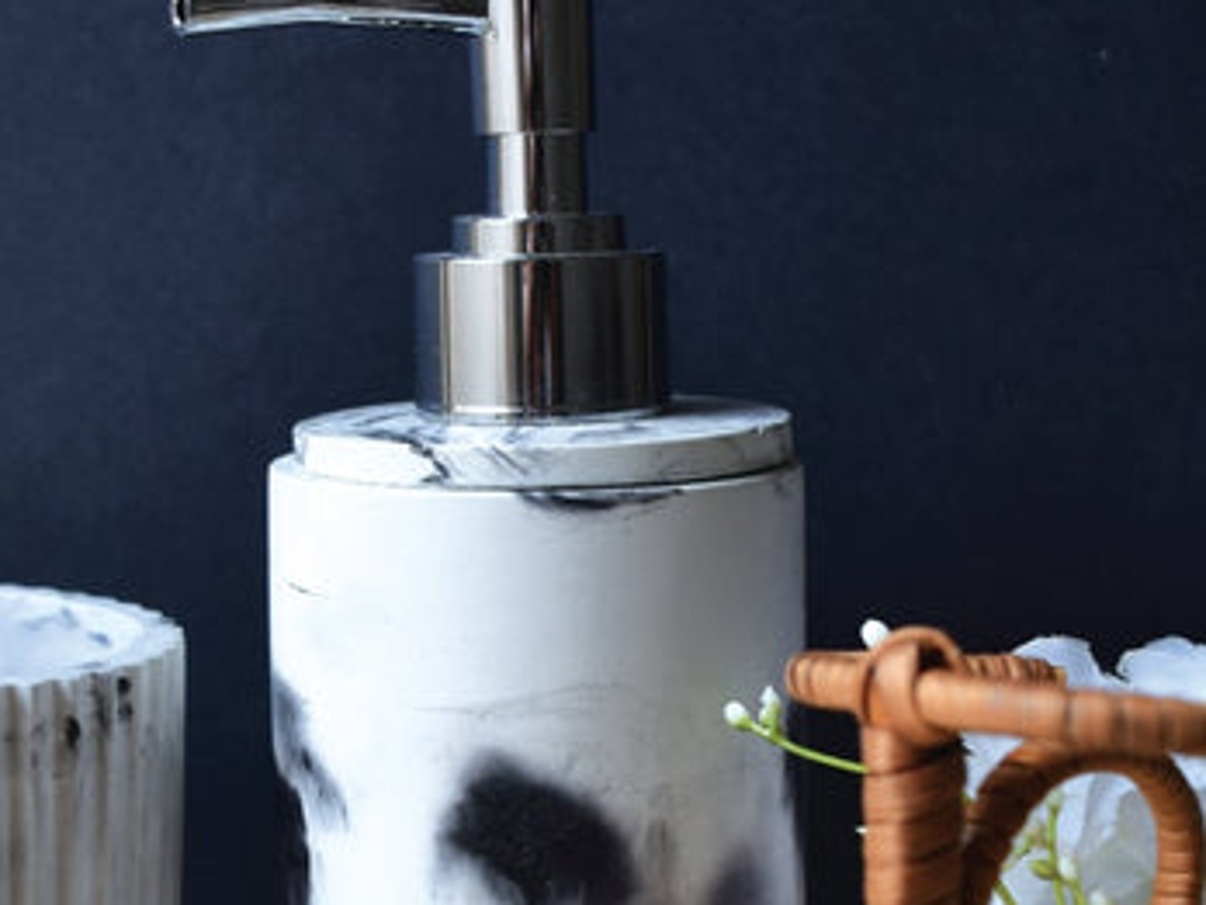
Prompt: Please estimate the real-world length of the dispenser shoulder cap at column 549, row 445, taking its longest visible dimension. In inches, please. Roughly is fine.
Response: Around 3 inches.

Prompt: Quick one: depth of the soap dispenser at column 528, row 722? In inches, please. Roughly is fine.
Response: Around 21 inches.

